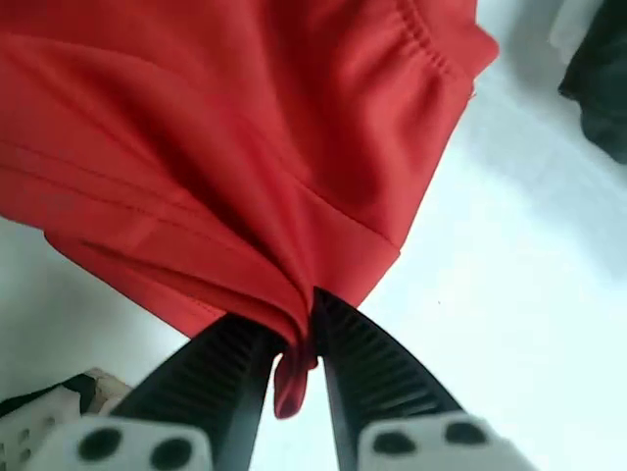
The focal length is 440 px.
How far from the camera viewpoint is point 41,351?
7.22 inches

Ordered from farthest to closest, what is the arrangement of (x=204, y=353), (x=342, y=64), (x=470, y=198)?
(x=470, y=198) > (x=342, y=64) > (x=204, y=353)

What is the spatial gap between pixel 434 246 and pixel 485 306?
0.138 feet

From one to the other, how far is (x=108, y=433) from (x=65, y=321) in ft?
0.433

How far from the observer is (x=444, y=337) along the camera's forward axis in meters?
0.218

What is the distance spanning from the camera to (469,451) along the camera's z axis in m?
0.071

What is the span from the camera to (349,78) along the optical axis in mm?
173

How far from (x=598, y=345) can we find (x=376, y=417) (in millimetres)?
206

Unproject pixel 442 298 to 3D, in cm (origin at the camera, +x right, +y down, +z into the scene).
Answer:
(5.7, 3.0, 21.4)

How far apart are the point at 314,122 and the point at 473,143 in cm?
7.7

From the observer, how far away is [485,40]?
18.6 cm

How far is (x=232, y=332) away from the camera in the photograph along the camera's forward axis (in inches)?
4.33

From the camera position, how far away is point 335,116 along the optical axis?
0.572 feet

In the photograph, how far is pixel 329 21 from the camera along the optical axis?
17.2 centimetres

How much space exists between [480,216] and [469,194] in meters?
0.012

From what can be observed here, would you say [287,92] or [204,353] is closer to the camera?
[204,353]

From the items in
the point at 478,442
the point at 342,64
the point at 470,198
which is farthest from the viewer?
the point at 470,198

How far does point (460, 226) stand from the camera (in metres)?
0.209

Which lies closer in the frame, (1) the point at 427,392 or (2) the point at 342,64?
(1) the point at 427,392

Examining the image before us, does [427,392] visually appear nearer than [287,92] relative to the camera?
Yes

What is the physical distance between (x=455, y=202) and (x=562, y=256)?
6.5 centimetres

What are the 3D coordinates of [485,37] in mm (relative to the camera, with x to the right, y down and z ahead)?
(68, -83, 186)

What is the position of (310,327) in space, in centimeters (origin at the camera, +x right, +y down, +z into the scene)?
(-0.4, 2.6, 12.4)
